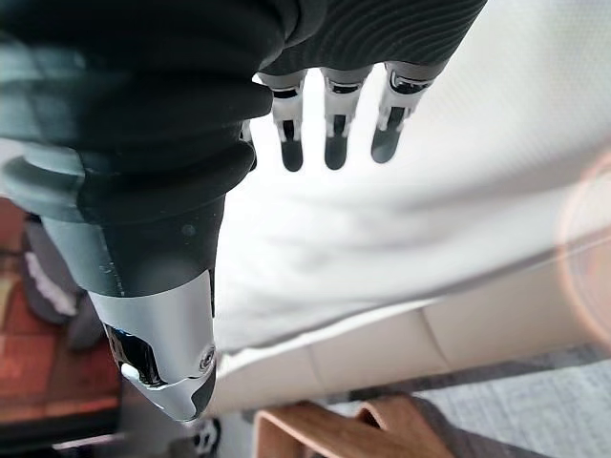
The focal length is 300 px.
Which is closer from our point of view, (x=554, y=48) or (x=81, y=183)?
(x=81, y=183)

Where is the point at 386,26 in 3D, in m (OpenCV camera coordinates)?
(0.025, -0.061, 0.084)

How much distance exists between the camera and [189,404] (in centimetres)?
9.5

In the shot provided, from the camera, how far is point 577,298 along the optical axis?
11.29 inches

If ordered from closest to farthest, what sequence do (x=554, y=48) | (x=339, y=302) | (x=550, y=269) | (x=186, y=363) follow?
(x=186, y=363)
(x=554, y=48)
(x=550, y=269)
(x=339, y=302)

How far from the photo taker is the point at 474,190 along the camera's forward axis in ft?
0.81

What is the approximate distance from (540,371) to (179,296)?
0.60 m

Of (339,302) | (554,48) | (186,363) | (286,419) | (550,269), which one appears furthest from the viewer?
(286,419)

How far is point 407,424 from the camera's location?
55.5cm

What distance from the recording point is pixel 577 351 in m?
0.44

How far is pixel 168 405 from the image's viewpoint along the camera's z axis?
93 mm

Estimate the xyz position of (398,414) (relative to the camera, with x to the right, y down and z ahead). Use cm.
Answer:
(19.3, 32.2, 56.9)

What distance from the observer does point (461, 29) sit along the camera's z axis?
0.293 ft

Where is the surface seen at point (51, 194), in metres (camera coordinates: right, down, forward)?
(-0.041, -0.008, 0.050)

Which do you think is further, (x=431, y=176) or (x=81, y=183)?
(x=431, y=176)

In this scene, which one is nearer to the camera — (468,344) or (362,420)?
(468,344)

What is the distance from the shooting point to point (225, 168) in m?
0.06

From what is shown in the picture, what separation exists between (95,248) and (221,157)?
0.03 meters

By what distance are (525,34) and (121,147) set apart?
25.9cm

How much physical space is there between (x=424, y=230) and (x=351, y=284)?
0.11 meters

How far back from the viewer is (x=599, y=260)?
273mm

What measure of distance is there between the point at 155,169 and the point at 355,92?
0.11m

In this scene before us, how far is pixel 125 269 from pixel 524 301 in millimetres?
373
